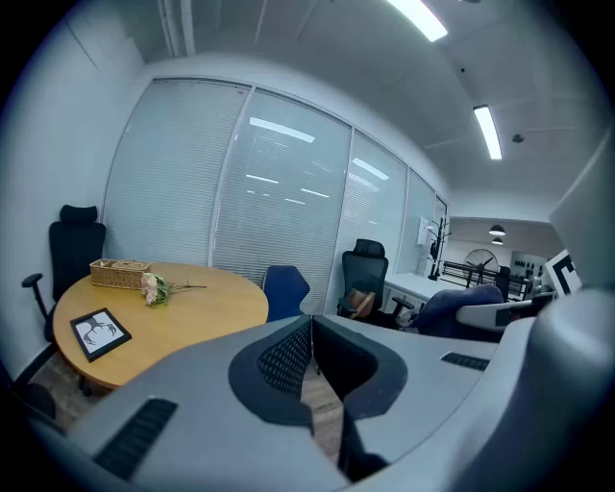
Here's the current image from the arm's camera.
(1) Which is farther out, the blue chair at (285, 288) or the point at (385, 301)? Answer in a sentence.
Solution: I think the point at (385, 301).
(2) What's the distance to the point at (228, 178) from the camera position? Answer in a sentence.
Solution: It's about 0.93 m away.
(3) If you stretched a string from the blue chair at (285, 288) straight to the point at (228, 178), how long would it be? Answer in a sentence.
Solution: The distance is about 0.94 m.
